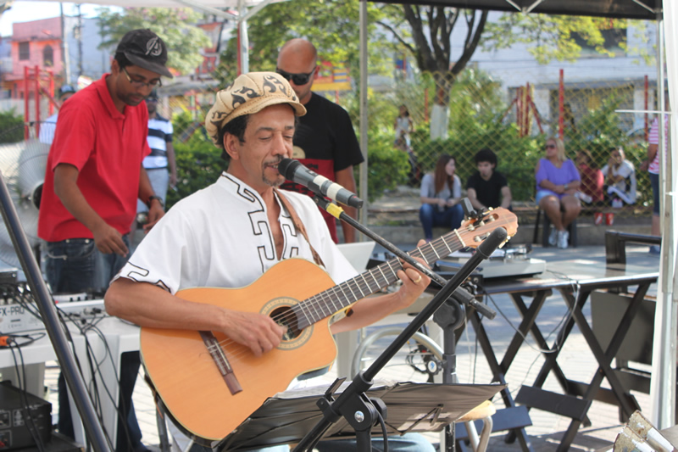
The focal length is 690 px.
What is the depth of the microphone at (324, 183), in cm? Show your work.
Opposite edges: (279, 163), (362, 205)
Physical span across the view ≈ 27.3 cm
Span in pixels = √((362 − 279)² + (205 − 163)²) = 93 px
Distance from the camera = focal length × physical span / span in pixels = 690 × 27.3 / 93 = 202.5 cm
